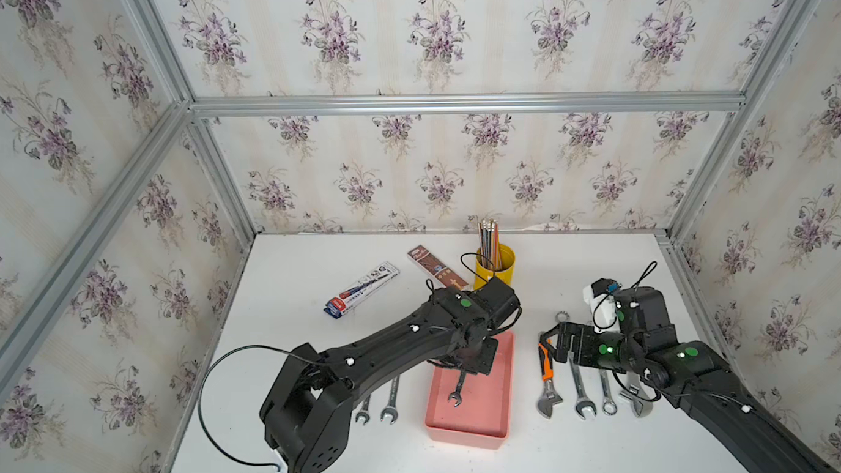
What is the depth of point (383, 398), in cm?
92.1
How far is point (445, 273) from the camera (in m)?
1.127
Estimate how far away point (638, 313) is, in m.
0.621
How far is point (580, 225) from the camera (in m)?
1.264
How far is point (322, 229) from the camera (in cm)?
125.7
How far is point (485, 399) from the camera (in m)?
0.921
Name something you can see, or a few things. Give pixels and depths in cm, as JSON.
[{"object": "long silver combination wrench", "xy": [585, 402], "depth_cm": 91.9}, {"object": "bundle of coloured pencils", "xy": [490, 234], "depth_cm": 101.5}]
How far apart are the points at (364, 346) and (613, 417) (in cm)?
60.5
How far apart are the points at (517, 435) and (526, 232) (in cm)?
58.5
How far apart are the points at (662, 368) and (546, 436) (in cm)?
39.0
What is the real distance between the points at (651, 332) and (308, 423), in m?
0.454
